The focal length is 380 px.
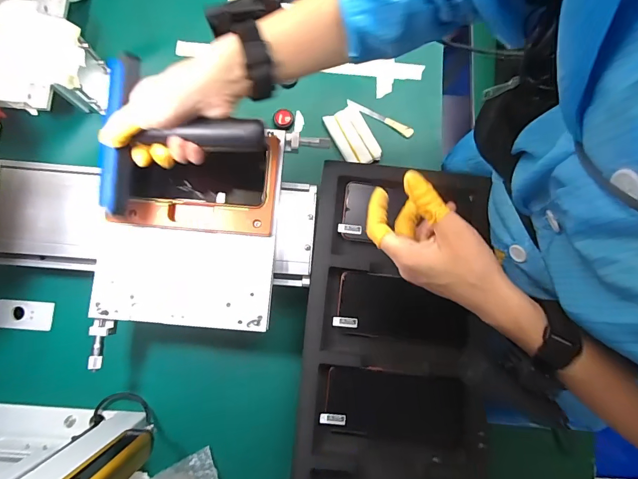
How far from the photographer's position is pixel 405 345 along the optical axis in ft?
1.589

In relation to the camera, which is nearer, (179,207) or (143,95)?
(143,95)

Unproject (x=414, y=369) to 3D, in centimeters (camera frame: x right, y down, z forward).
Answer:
(11.6, 15.6, 46.3)

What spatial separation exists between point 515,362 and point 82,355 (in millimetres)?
532

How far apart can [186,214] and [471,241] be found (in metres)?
0.301

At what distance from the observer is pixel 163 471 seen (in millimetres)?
497

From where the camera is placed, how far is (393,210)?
1.586 ft

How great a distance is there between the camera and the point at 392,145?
1.873 ft

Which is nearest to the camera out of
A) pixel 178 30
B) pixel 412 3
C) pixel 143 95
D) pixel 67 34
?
pixel 412 3

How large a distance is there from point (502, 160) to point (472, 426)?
0.305 metres

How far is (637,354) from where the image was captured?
0.217 meters

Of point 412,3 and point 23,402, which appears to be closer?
point 412,3

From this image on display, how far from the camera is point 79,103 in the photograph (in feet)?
1.673

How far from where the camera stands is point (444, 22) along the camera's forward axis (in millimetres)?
316

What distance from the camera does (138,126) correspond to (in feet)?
1.058

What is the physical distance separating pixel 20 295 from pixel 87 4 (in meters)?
0.436

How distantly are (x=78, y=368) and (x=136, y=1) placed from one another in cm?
55.8

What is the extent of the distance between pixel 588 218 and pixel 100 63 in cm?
61.3

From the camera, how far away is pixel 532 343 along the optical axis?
28.3cm

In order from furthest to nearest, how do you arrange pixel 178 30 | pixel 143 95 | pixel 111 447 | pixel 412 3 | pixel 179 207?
pixel 178 30
pixel 179 207
pixel 111 447
pixel 143 95
pixel 412 3

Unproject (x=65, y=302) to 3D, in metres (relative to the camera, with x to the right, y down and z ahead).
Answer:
(-0.353, 0.087, 0.532)

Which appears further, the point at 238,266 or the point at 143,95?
the point at 238,266

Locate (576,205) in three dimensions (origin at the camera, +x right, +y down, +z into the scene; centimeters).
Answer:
(16.6, -2.2, 24.2)
